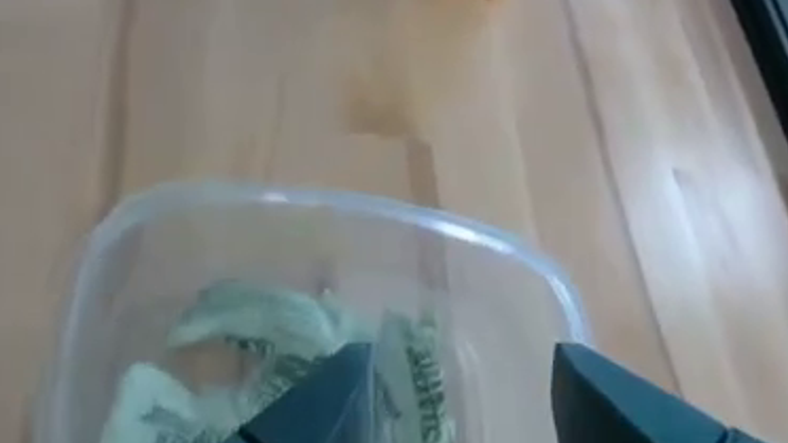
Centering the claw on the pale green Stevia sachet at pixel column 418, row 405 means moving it 0 in left and 2 in down.
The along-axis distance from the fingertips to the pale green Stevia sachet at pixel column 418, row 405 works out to 3 in.
